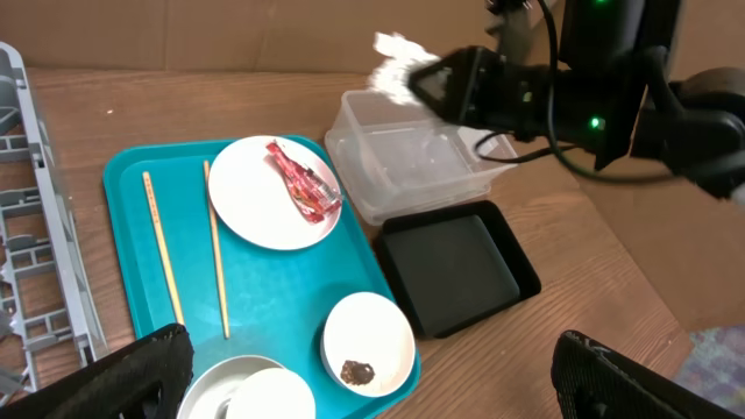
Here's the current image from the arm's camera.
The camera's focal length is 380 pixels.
**Question:** Knock the chopstick located at <213, 219> into the small brown food scrap located at <357, 374>: which way does the small brown food scrap located at <357, 374> go on camera, left or right?
Options: right | left
**Answer:** right

**Question:** Which way, left or right in the camera's view, would the small brown food scrap located at <357, 374> move if kicked on the side turned toward the chopstick located at <213, 219>?
Options: left | right
**Answer:** right

